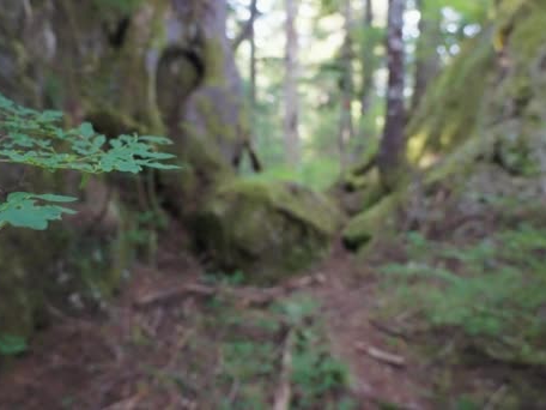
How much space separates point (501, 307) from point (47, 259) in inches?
166

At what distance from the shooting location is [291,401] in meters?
3.55

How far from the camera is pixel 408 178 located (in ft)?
25.7

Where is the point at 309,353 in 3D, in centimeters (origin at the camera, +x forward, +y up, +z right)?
(405, -136, 33)

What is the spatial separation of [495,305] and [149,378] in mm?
3116

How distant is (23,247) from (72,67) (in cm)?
234

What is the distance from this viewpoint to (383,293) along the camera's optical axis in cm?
537

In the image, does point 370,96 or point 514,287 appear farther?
point 370,96

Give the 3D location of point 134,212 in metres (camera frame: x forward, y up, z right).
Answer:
(5.89, -0.11, -1.89)

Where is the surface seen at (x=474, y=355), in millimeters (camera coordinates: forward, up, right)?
(3994, -1344, 1800)

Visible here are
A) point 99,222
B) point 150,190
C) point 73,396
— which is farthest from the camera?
point 150,190

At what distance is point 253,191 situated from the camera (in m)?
6.58

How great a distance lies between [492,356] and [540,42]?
561cm

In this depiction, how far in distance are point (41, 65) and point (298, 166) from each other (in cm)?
886

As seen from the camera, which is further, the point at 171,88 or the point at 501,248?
the point at 171,88

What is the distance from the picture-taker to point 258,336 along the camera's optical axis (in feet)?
14.7

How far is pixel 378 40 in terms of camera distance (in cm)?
1145

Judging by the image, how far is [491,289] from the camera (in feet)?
13.1

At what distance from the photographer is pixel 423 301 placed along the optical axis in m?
4.77

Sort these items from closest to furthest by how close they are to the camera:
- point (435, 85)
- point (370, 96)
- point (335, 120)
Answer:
point (435, 85) → point (370, 96) → point (335, 120)

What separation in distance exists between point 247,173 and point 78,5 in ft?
17.0

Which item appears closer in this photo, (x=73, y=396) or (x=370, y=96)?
(x=73, y=396)

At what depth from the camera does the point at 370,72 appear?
1278 cm
